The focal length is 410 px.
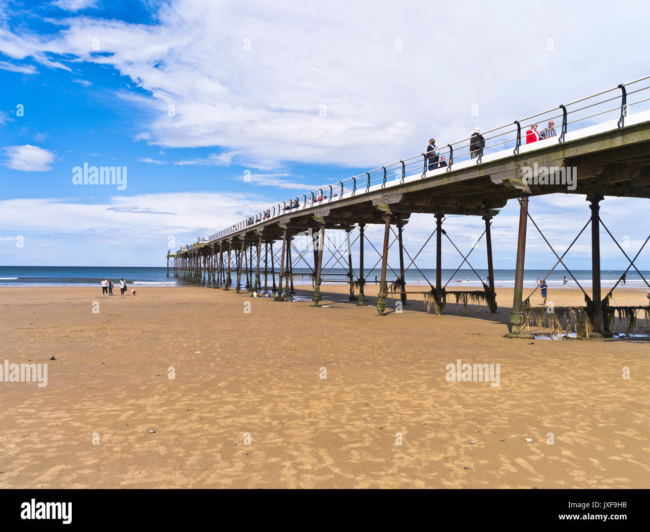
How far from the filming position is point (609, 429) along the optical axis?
6.15 metres

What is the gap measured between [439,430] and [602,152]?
1025cm

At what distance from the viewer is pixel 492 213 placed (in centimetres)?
2282

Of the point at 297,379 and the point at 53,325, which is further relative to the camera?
the point at 53,325

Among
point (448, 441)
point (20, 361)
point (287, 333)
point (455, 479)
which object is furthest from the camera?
point (287, 333)

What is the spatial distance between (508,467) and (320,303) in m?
25.4

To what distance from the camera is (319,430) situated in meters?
6.17

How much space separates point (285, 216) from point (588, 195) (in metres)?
22.3

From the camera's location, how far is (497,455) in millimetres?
5295

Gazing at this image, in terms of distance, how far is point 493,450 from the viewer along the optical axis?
543 centimetres

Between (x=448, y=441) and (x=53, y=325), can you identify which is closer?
(x=448, y=441)

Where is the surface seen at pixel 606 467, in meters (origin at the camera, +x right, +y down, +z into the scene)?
(3.42, 2.45, 4.96)

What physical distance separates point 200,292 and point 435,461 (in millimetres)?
43214

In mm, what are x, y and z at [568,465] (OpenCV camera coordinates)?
(3000, 2454, 5032)

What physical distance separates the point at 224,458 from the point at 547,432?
4.64 metres

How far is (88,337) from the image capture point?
14.1m

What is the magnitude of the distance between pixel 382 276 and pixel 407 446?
57.4ft

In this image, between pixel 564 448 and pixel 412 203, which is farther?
pixel 412 203

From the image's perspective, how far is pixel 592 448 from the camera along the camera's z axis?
5.47 meters

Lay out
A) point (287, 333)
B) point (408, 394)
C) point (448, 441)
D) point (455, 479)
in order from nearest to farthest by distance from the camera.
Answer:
1. point (455, 479)
2. point (448, 441)
3. point (408, 394)
4. point (287, 333)

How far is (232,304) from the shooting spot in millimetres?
29231

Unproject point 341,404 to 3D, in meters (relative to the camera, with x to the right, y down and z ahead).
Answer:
(0.30, 2.51, 7.35)

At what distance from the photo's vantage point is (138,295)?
37.9 m
